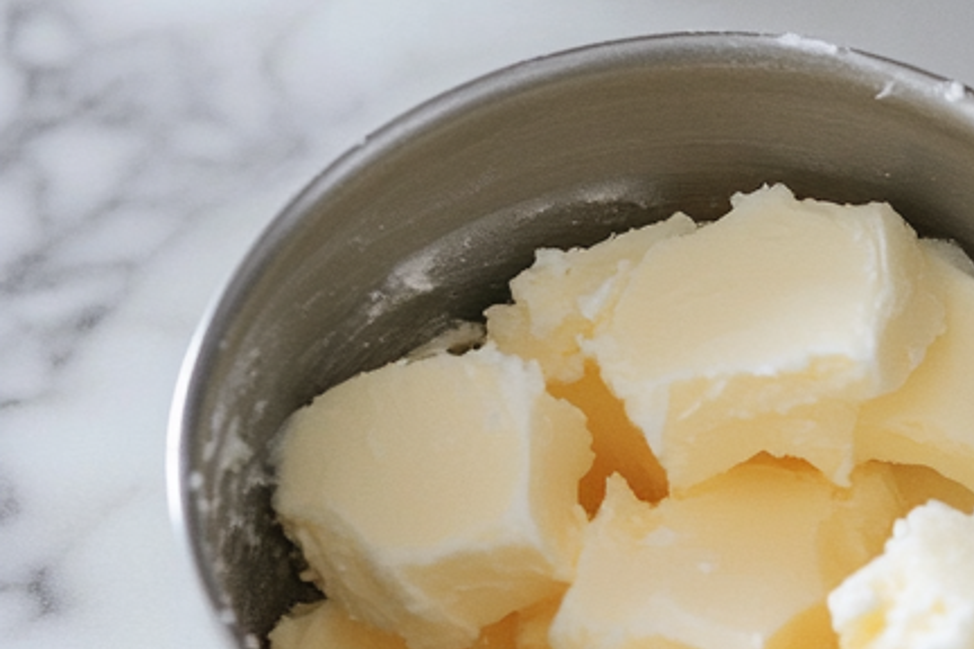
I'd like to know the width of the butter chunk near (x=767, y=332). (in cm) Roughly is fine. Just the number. 4
